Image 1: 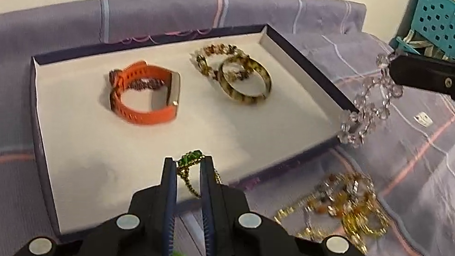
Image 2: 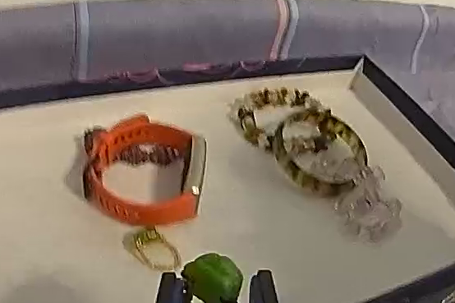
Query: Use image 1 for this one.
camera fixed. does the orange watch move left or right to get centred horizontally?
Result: Right.
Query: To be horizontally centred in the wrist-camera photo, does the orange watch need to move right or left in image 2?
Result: Right.
